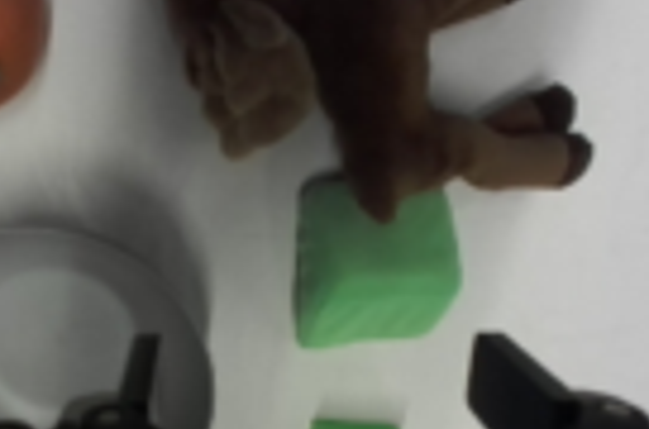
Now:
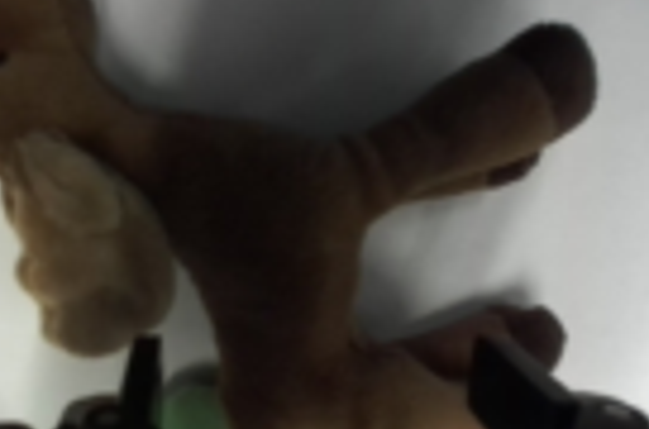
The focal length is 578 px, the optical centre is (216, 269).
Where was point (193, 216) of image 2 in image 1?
[321, 39]
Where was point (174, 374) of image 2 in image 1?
[303, 179]
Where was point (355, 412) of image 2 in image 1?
[438, 153]
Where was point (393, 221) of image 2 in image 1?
[443, 43]
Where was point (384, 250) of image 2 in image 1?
[438, 66]
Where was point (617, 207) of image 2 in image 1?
[603, 7]
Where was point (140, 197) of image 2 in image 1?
[290, 29]
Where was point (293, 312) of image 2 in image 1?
[391, 91]
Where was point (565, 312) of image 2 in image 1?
[575, 93]
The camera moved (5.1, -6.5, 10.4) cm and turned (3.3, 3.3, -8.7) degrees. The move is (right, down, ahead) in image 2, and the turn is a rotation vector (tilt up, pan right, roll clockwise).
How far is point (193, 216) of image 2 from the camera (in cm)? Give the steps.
Same point in image 1: (321, 39)
Lens distortion: small
Without the rotation = (321, 39) rotated by (-3.3, -3.3, 8.7) degrees = (315, 94)
Parallax in x = 315 - 193 = 122 px
Pixels from centre = 315 - 216 = 99 px
Depth = (focal length × move right - pixels from centre × move ahead) / parallax = (578 × 5.1 - 99 × 10.4) / 122 = (2947.8 - 1029.6) / 122 = 1918.2 / 122 = 15.7 cm
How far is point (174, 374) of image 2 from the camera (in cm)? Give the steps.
Same point in image 1: (303, 179)
Lens distortion: small
Without the rotation = (303, 179) rotated by (-3.3, -3.3, 8.7) degrees = (279, 225)
Parallax in y = 225 - 374 = -149 px
Pixels from centre = 225 - 269 = -44 px
Depth = (focal length × move down - pixels from centre × move ahead) / parallax = (578 × (-6.5) - (-44) × 10.4) / (-149) = (-3757 - (-457.6)) / (-149) = -3299.4 / (-149) = 22.1 cm
